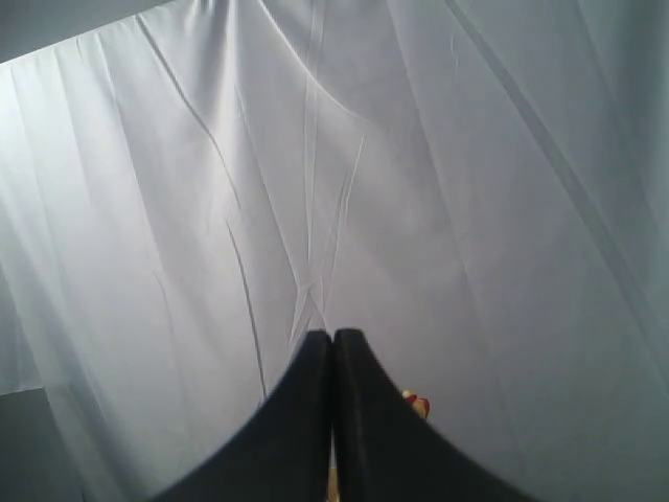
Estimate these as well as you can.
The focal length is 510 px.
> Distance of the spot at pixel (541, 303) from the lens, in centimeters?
Roughly 76.7cm.
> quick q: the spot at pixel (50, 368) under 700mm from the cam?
no
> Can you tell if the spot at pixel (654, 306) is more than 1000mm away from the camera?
no
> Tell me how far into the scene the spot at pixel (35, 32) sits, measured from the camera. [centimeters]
About 105.2cm.
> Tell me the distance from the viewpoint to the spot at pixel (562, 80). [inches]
I'd estimate 29.5in.
